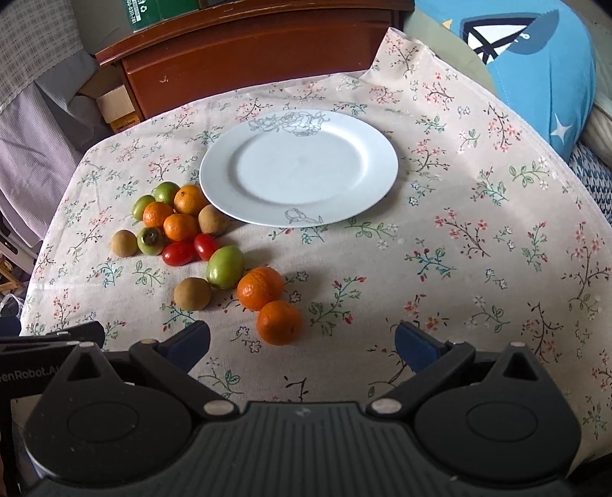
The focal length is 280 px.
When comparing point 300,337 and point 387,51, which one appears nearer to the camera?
point 300,337

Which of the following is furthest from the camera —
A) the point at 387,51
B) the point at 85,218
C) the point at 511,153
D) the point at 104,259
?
the point at 387,51

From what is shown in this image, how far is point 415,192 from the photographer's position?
25.5 cm

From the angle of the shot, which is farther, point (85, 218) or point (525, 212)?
point (85, 218)

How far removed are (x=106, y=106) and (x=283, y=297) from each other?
602mm

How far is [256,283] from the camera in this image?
0.619 ft

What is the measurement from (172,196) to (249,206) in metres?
0.088

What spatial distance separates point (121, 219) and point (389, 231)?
294mm

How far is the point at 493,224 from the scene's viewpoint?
0.755 ft

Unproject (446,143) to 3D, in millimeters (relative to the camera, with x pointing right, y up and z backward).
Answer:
(180, 140, -300)

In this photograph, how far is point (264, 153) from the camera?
30.6 centimetres

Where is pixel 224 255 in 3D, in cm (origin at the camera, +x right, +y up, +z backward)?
(-5.9, 0.1, -21.1)

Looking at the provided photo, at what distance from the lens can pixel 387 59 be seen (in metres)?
0.344

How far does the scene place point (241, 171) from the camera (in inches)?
11.39

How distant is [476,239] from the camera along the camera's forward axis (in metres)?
0.223

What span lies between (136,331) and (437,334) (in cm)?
23.7

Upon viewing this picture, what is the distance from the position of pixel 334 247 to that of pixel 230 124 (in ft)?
0.842

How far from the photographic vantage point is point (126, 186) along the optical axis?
31.9 centimetres

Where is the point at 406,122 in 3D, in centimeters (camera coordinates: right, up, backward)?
(13.7, 17.6, -32.6)

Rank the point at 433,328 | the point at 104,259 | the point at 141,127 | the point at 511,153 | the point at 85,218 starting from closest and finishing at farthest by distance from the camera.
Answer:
the point at 433,328, the point at 511,153, the point at 104,259, the point at 85,218, the point at 141,127

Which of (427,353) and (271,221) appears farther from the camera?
(271,221)

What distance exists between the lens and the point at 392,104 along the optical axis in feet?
1.177

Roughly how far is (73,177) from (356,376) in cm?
51.4
